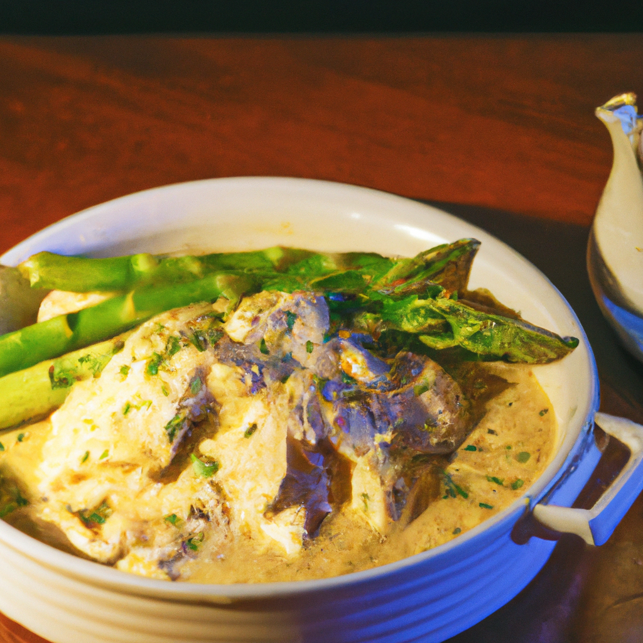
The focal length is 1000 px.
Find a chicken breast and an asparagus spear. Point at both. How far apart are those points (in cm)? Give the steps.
Chicken breast: at (240, 436), depth ≈ 27.5 cm
Asparagus spear: at (246, 262), depth ≈ 33.9 cm
Gap in the image plane ≈ 5.2 cm
Depth gap = 33.9 - 27.5 = 6.4 cm
Distance = sqrt(gap in the image plane^2 + depth gap^2) = sqrt(5.2^2 + 6.4^2) = 8.2 cm
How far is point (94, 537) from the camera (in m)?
0.26
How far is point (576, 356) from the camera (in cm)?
28.2
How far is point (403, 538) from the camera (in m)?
0.26
